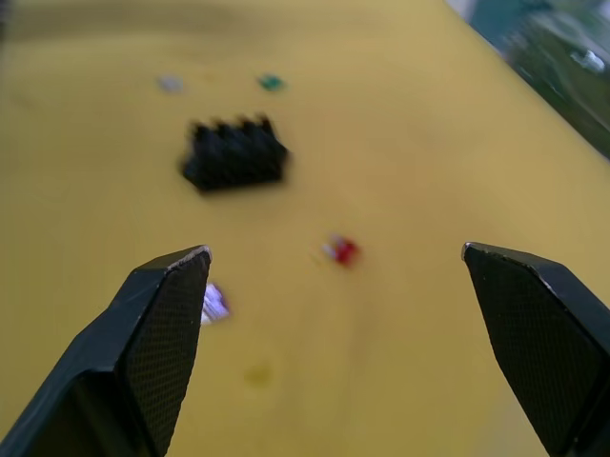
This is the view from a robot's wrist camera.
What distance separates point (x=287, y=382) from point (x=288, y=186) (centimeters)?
approximately 13.5 centimeters

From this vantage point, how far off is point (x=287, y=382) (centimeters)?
approximately 19.1 centimeters

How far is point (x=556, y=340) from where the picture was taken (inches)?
approximately 2.6 inches

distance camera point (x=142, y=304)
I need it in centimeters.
approximately 6.5 centimeters

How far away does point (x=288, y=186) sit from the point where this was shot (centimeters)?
approximately 27.1 centimeters

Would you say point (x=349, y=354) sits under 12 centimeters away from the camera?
no

